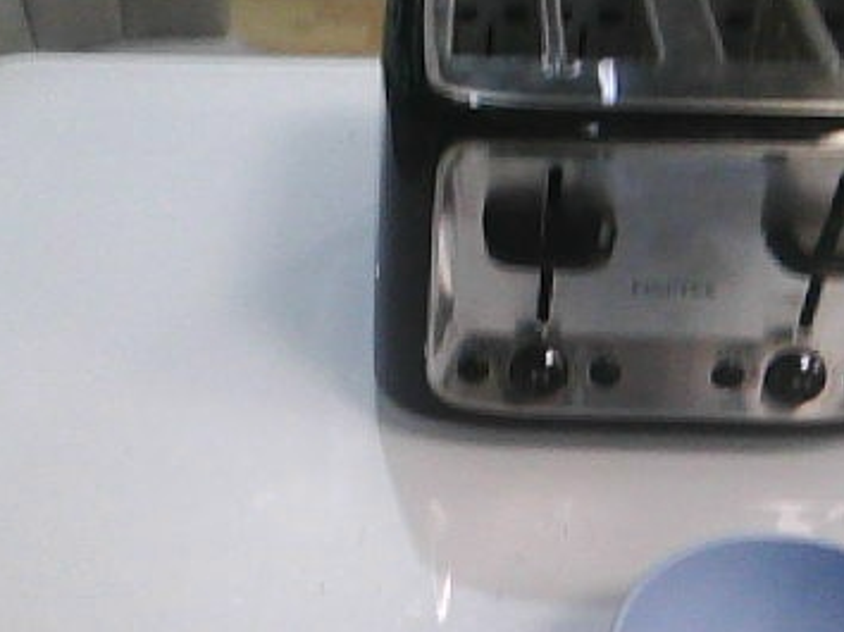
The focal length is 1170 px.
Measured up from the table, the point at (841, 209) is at 130 mm.
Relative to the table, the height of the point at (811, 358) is 56 mm.
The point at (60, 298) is 0 mm above the table.
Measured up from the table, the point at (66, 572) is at 0 mm.
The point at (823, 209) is 129 mm above the table.
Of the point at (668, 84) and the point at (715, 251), the point at (715, 251) is lower.
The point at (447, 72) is 168 mm above the table.
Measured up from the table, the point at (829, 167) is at 148 mm.
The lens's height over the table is 384 mm.
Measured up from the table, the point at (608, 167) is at 147 mm.
